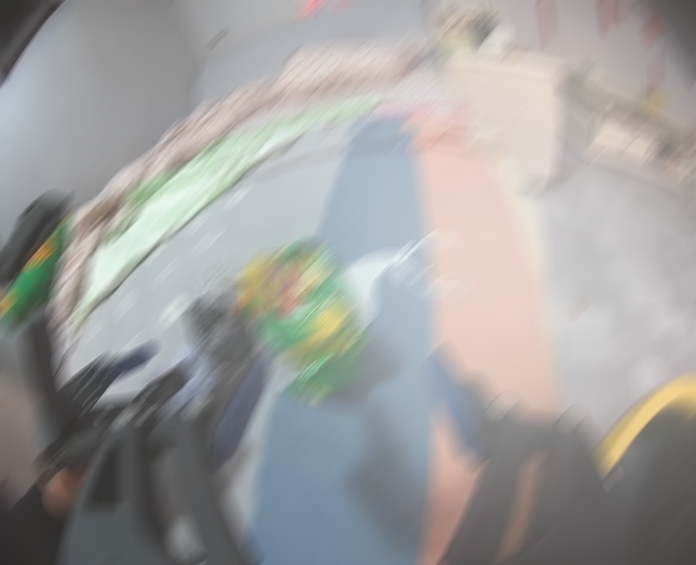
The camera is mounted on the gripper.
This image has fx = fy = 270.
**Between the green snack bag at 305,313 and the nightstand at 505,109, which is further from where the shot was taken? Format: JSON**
{"estimate": "nightstand"}

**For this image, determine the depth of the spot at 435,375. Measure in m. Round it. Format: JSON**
{"estimate_m": 0.11}

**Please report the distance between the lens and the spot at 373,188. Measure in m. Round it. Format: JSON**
{"estimate_m": 0.35}

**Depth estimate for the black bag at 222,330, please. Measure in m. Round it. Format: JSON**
{"estimate_m": 0.23}

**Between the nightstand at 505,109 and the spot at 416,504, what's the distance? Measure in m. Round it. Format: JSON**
{"estimate_m": 1.15}

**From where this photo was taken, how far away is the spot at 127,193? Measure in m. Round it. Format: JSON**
{"estimate_m": 0.79}

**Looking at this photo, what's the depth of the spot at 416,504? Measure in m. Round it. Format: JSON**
{"estimate_m": 0.13}

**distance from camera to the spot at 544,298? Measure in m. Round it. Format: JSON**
{"estimate_m": 0.21}

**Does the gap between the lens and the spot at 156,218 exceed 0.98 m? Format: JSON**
{"estimate": false}

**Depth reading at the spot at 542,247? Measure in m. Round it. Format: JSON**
{"estimate_m": 0.25}

